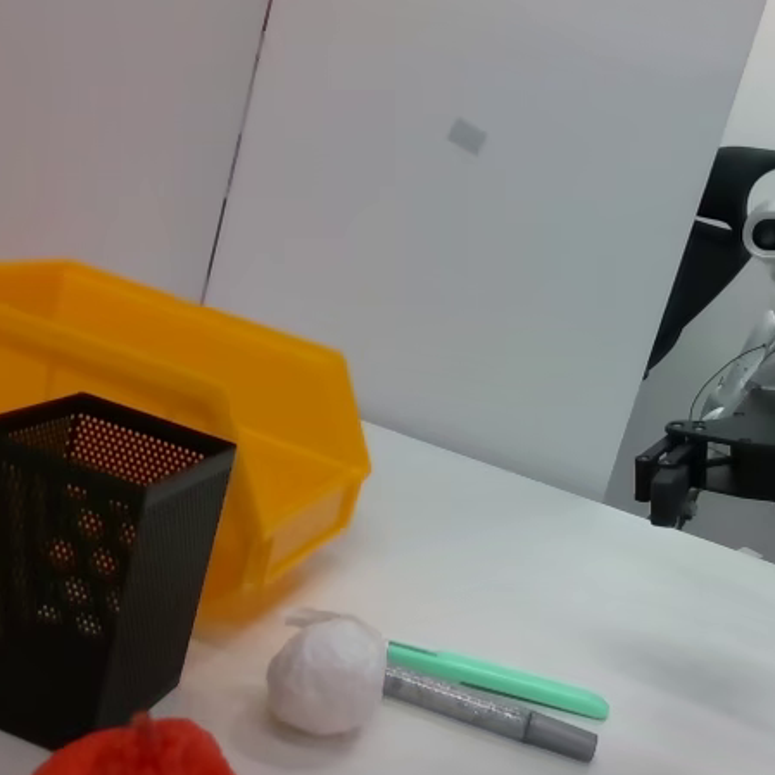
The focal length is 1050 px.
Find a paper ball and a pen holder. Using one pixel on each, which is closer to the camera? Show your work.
Paper ball: pixel (327, 670), depth ≈ 42.9 cm
Pen holder: pixel (88, 497), depth ≈ 36.8 cm
Depths: 36.8 < 42.9
Answer: pen holder
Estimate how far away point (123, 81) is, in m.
0.742
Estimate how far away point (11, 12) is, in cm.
61.9
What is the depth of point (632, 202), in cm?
86.3
